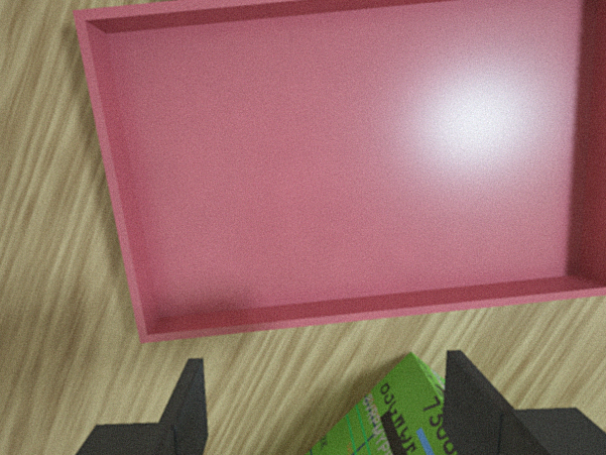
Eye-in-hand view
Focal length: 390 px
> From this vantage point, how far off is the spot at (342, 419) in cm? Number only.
22.2
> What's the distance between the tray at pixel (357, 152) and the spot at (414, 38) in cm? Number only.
5.7
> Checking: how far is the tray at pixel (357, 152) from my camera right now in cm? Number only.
18.9
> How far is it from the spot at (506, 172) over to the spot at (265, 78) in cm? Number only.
12.7
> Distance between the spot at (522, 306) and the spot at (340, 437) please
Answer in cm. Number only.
12.4
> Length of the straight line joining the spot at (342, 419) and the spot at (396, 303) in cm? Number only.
8.2
